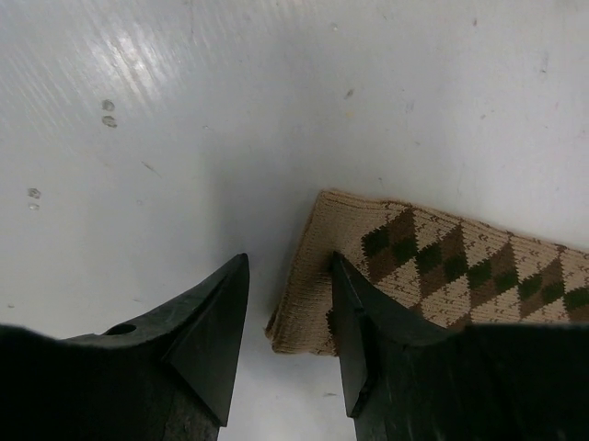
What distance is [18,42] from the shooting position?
112mm

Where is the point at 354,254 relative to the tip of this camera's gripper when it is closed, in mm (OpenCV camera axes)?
(27, -4, -2)

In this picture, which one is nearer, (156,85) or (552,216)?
(156,85)

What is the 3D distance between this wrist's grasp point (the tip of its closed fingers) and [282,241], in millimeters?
10

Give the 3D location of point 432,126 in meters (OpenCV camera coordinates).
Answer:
(0.051, -0.036, 0.140)

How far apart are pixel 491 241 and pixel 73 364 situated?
0.158 metres

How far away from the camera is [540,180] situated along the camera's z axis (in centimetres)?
15.7

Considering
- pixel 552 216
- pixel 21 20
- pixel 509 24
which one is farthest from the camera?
pixel 552 216

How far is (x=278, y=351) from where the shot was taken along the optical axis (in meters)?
0.166

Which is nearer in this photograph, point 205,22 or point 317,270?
point 205,22

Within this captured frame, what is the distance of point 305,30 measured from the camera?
122 millimetres

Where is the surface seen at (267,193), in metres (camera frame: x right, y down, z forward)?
(-0.014, -0.010, 0.142)

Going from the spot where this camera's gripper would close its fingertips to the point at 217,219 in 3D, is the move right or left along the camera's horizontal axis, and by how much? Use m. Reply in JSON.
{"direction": "left", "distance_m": 0.028}

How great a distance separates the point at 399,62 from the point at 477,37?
3.0cm

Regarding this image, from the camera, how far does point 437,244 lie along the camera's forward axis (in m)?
0.152

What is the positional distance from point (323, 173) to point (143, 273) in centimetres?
8.4

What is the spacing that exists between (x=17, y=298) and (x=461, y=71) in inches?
7.70

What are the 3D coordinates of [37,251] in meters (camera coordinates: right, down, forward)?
(-0.102, 0.013, 0.138)

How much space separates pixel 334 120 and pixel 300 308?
7.9 centimetres

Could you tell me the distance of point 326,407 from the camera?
193 millimetres

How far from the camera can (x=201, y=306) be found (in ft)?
0.301

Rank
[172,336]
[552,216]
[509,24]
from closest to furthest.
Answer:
[172,336] < [509,24] < [552,216]

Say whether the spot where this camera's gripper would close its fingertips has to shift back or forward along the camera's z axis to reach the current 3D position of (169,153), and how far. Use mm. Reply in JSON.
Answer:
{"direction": "back", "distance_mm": 18}

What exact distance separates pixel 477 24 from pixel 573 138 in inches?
2.64

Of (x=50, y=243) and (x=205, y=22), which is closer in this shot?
(x=205, y=22)

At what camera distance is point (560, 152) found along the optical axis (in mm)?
153

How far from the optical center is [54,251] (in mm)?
139
